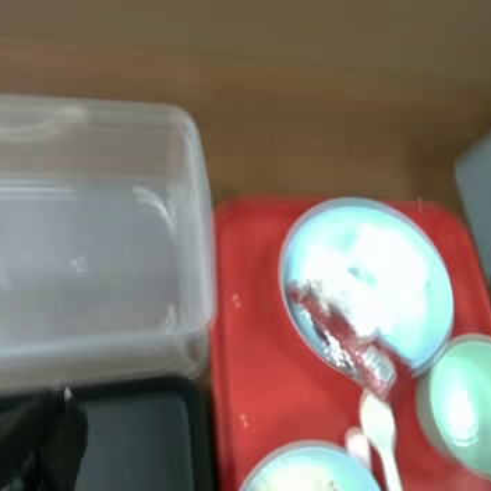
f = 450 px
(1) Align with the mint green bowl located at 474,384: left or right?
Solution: Right, no doubt.
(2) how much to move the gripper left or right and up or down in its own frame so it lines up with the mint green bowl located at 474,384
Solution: Go 17.5 cm right and 24.6 cm down.
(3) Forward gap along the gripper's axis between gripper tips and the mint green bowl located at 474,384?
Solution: Close to 27.9 cm.
